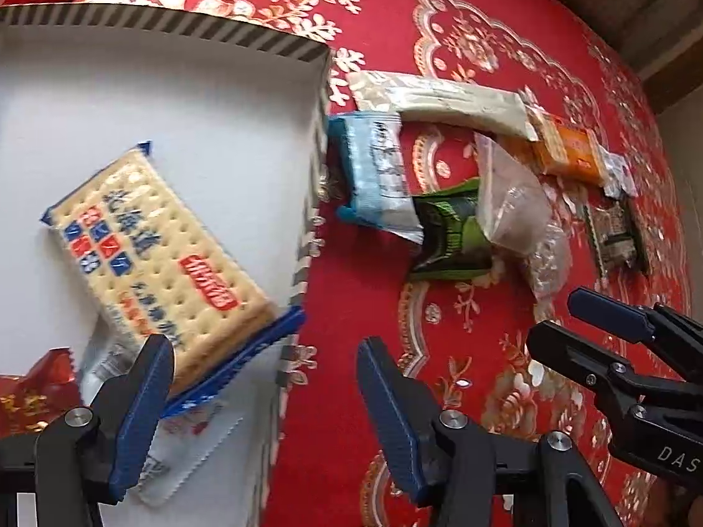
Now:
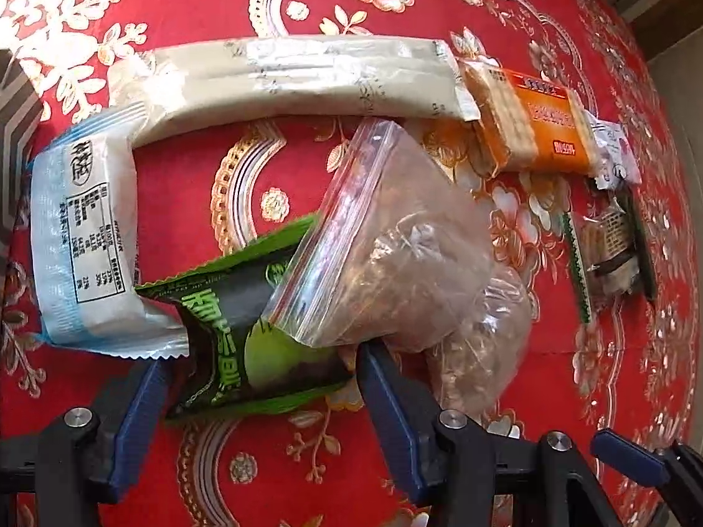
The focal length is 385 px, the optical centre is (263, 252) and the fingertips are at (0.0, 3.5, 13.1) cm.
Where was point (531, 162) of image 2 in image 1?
[564, 169]
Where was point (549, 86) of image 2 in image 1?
[576, 126]
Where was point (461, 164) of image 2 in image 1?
[526, 166]
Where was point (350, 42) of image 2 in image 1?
[472, 88]
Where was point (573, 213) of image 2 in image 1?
[590, 206]
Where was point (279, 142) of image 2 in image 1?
[441, 137]
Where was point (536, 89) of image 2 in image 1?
[568, 127]
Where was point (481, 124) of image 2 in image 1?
[538, 144]
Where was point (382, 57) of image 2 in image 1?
[490, 99]
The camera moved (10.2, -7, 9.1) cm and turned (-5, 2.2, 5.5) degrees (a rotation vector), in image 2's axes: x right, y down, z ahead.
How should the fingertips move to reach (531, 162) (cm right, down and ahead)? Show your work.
In image 1: (564, 169)
Lens distortion: too large to triangulate
Estimated depth ≈ 15.5 cm
Right of the camera ≈ 13.5 cm
Down from the camera ≈ -4.5 cm
Offset = (right, down, depth) - fingertips = (13.5, -4.5, 15.5) - (0.0, 3.5, 13.1) = (13.5, -8.0, 2.4) cm
Is that point where the fingertips would close? no
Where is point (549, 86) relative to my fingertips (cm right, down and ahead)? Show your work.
In image 1: (576, 126)
Lens distortion: too large to triangulate
Estimated depth ≈ 16.8 cm
Right of the camera ≈ 17.3 cm
Down from the camera ≈ -10.1 cm
Offset = (right, down, depth) - fingertips = (17.3, -10.1, 16.8) - (0.0, 3.5, 13.1) = (17.3, -13.6, 3.7) cm
Is that point where the fingertips would close? no
